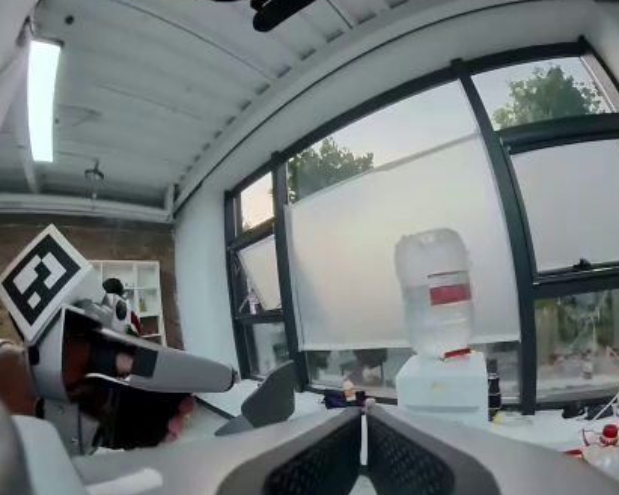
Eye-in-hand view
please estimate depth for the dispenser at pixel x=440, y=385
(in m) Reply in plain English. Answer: In this image, the depth of the dispenser at pixel x=440, y=385 is roughly 0.52 m.
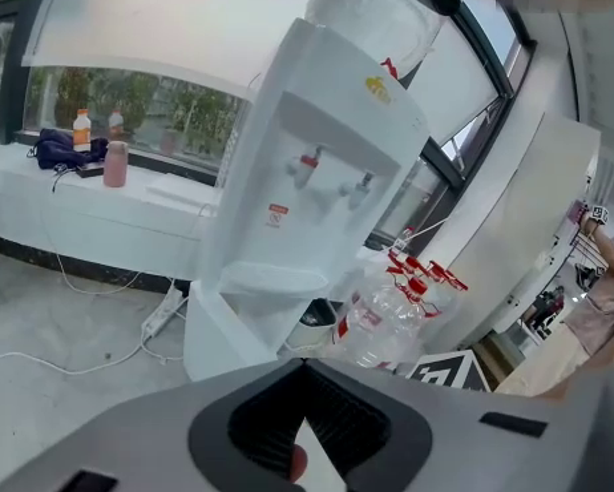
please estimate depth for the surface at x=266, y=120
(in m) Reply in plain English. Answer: In this image, the depth of the surface at x=266, y=120 is roughly 0.23 m.
